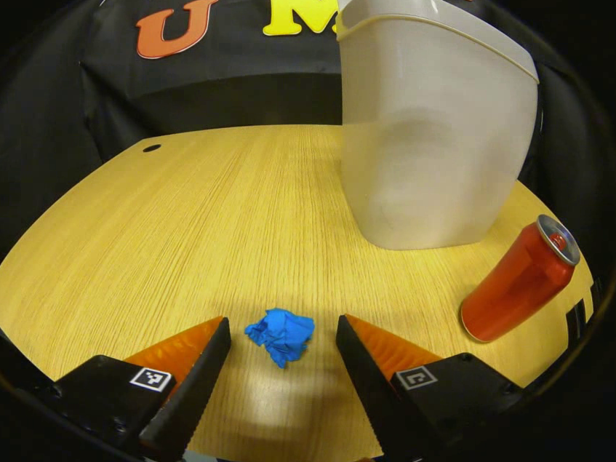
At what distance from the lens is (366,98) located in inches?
6.29

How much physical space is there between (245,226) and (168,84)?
628 millimetres

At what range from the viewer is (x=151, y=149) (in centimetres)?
45.9

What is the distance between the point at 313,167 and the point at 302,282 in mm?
235

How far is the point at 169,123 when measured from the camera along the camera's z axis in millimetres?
548

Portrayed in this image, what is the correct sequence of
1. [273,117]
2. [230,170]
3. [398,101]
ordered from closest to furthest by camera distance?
[398,101], [230,170], [273,117]

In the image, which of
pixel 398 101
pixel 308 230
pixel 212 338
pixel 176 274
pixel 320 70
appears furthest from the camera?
pixel 320 70

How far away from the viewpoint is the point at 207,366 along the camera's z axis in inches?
3.39

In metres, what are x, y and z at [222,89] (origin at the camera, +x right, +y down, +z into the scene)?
(-0.224, -0.443, 0.496)

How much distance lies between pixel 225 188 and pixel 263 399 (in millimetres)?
290

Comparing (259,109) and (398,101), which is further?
(259,109)

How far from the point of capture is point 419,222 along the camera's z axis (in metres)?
0.20

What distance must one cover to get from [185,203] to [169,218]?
0.121ft

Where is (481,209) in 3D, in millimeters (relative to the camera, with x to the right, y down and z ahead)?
(184, -26, 194)

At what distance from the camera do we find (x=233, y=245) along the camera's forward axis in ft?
0.73

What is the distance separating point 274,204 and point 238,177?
0.335 feet

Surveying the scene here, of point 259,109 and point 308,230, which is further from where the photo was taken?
point 259,109

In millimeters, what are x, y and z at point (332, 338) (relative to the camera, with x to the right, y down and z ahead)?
(19, 89, 152)

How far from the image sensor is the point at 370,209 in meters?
0.21

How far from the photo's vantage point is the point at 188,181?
12.70 inches

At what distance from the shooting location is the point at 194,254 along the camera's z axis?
0.21 m

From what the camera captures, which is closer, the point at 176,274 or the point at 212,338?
the point at 212,338

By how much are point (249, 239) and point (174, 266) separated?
0.272 ft
